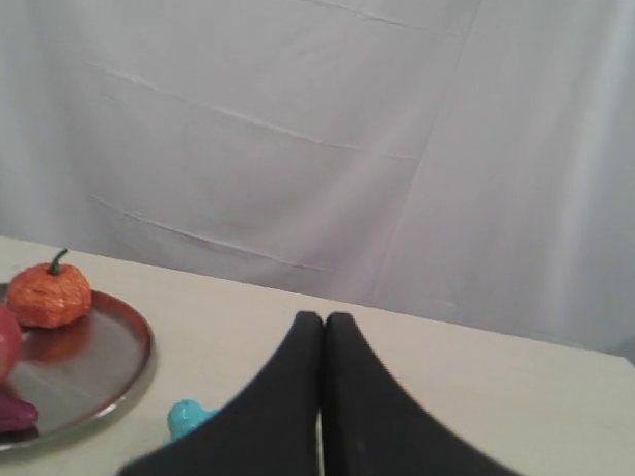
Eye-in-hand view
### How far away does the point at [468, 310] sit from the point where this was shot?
45.2in

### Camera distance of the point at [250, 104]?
40.5in

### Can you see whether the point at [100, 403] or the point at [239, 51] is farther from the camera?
The point at [239, 51]

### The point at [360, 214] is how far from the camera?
43.2in

